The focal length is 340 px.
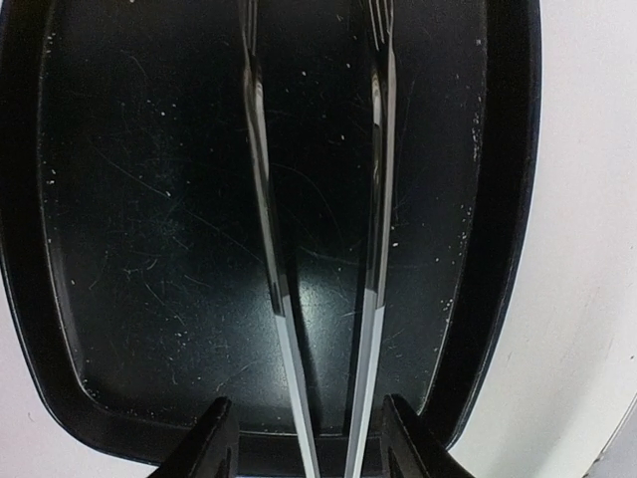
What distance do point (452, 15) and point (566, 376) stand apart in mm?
233

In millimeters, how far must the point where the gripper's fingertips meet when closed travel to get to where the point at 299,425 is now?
97

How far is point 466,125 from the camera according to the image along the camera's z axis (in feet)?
0.441

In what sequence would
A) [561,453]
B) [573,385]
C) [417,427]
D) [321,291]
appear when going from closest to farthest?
[417,427]
[321,291]
[573,385]
[561,453]

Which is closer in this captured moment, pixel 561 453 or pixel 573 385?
pixel 573 385

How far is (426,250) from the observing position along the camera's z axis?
149 millimetres

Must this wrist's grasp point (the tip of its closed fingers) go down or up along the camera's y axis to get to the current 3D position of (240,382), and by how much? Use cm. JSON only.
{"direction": "down", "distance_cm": 2.3}

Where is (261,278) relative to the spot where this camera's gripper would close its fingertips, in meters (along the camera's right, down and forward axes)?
(-0.022, -0.035, 0.057)

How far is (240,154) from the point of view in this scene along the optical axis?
0.136 metres

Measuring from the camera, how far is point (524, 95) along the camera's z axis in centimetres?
11.1

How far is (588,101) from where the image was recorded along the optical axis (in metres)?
0.131

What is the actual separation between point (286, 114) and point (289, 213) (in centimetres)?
4.1

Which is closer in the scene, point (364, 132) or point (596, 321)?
point (364, 132)

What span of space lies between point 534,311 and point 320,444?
0.144m

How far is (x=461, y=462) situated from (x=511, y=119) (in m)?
0.225

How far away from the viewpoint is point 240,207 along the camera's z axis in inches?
5.58

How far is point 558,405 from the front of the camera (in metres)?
0.186

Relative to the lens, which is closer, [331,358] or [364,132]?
[364,132]

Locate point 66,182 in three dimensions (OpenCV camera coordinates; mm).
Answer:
(-119, -27, 135)

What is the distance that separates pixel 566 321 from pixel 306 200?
17.3 centimetres

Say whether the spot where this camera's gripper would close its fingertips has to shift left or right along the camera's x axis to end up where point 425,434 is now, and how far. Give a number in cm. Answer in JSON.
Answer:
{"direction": "right", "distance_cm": 2.8}

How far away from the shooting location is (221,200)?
0.461 ft

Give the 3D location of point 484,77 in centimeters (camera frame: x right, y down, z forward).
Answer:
(7.7, -7.2, 12.8)

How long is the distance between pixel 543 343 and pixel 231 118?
21.0cm

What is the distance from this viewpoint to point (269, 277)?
150mm

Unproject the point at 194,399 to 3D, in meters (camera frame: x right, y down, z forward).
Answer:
(-0.065, 0.089, 0.169)

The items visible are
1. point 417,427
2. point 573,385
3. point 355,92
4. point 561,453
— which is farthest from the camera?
point 561,453
